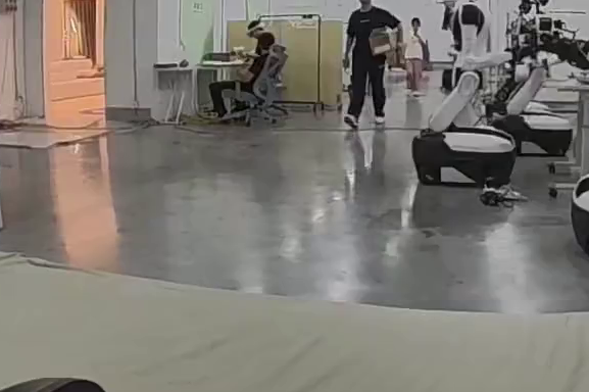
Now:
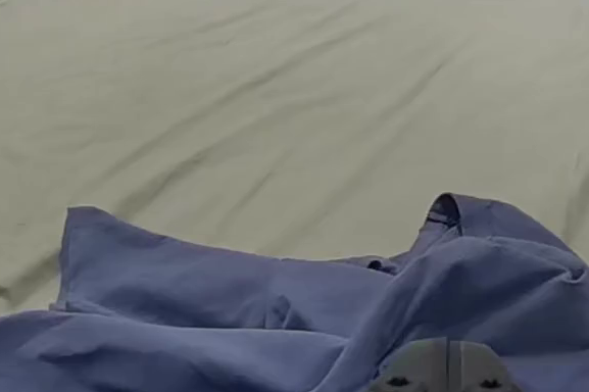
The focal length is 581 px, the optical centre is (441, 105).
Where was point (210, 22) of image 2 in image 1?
[184, 351]
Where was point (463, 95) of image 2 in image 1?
out of view
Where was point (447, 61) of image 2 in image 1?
out of view
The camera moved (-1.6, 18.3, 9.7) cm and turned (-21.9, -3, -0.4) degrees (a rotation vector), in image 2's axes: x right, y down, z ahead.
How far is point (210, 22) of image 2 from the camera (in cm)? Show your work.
In image 1: (184, 351)
Lens distortion: too large to triangulate
Depth ≈ 85.3 cm
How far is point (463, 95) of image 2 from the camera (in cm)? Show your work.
In image 1: out of view, so can't triangulate
Depth ≈ 61.7 cm
